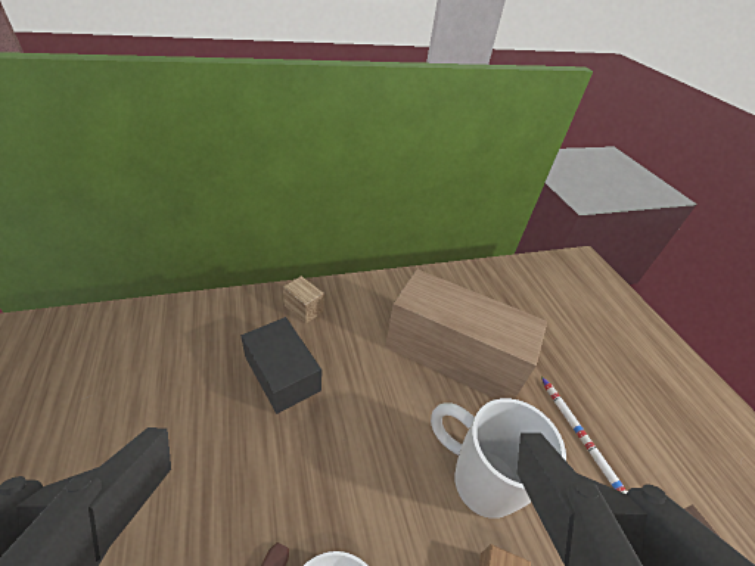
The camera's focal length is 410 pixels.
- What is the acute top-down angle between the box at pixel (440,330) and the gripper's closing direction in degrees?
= 26
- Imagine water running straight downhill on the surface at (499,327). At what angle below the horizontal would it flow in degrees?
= 0
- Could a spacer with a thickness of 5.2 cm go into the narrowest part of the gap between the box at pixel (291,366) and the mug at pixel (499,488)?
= yes
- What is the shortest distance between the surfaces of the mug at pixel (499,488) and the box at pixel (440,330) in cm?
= 5.3
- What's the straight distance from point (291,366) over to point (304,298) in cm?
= 9.6
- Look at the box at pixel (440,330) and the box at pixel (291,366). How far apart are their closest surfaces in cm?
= 8.8
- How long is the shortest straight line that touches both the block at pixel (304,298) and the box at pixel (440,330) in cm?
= 8.8
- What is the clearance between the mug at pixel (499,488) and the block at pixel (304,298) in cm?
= 18.3
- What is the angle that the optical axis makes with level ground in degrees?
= 44
